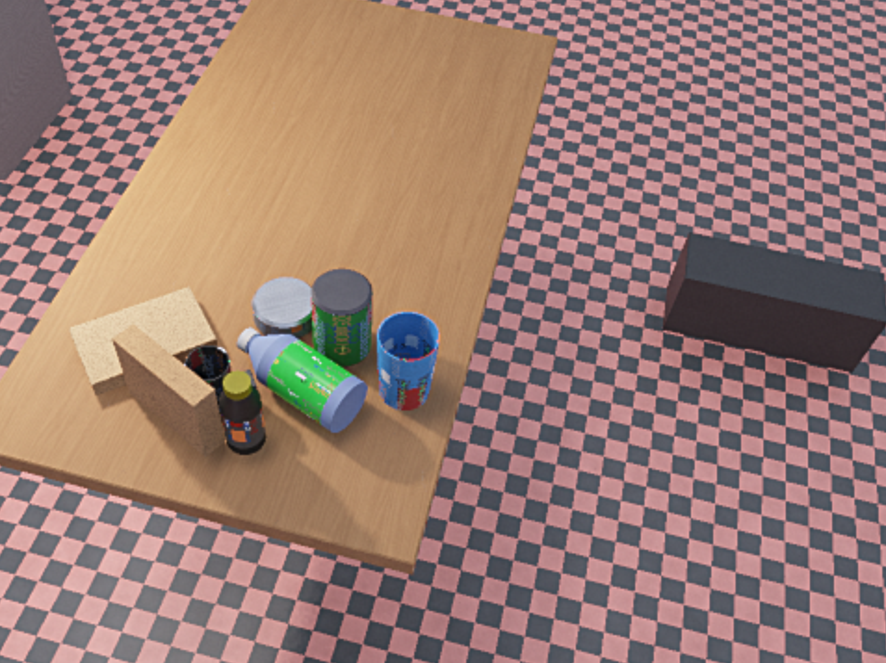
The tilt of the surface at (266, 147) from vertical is 90 deg.
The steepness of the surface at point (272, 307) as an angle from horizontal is 0 deg.
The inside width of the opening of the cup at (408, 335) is 0.07 metres.
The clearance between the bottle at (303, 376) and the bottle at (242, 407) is 0.03 metres.
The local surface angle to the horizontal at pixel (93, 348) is 0 deg.
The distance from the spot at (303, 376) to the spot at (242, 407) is 0.09 metres.
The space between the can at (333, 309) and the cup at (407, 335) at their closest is 0.03 metres.
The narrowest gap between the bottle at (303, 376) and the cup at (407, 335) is 0.02 metres.
